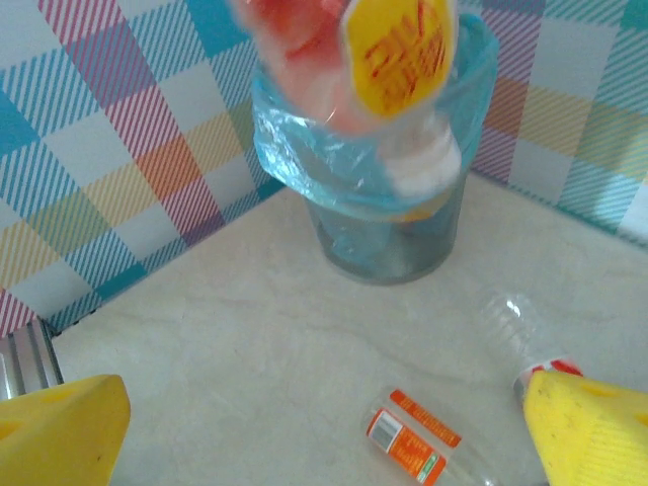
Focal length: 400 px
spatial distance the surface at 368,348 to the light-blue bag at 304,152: 26.1 cm
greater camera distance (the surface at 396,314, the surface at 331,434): the surface at 396,314
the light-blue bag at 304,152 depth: 40.2 cm
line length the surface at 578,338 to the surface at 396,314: 21.5 cm
